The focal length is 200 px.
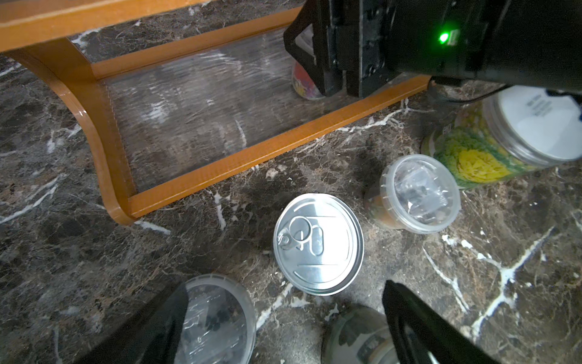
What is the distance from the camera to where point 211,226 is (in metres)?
0.220

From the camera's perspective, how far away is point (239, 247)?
21.6 centimetres

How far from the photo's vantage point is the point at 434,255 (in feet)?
0.762

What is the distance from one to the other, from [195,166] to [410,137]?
281mm

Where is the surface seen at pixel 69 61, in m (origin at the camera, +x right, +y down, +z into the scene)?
(-0.212, -0.105, 0.199)

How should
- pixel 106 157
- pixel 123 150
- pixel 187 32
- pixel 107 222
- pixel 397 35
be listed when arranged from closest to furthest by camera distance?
pixel 397 35 < pixel 106 157 < pixel 107 222 < pixel 123 150 < pixel 187 32

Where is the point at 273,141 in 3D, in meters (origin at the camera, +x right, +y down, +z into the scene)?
(-0.014, -0.038, 0.232)

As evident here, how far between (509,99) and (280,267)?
0.241 metres

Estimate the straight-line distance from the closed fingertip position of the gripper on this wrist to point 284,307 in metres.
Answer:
0.129

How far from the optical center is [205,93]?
10.60 inches

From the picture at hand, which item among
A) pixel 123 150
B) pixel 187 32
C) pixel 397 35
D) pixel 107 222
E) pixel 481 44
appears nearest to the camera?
pixel 481 44

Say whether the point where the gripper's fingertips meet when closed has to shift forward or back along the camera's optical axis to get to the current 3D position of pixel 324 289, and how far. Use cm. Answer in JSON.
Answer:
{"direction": "forward", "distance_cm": 6.2}

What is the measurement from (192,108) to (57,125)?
0.504 feet

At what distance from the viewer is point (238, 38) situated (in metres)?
0.294

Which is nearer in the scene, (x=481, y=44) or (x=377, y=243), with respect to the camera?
(x=481, y=44)

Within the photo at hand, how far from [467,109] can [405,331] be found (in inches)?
9.11

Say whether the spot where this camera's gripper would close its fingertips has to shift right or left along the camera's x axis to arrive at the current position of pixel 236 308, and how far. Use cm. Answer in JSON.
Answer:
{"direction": "left", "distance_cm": 3.5}

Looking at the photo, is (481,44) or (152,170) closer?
(481,44)

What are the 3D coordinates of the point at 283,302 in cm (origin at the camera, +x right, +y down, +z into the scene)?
(-0.2, 11.8, 20.4)

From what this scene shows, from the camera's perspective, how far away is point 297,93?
28.1 centimetres

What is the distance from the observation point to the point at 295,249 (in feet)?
0.539

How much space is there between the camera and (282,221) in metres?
0.169

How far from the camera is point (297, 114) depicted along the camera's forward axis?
0.893 feet

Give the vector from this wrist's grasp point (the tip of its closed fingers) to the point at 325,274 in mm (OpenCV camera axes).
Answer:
(31, 22, 66)

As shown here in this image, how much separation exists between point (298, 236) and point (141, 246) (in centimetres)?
16.4

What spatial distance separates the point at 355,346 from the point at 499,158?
204 mm

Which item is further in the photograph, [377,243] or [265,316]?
[377,243]
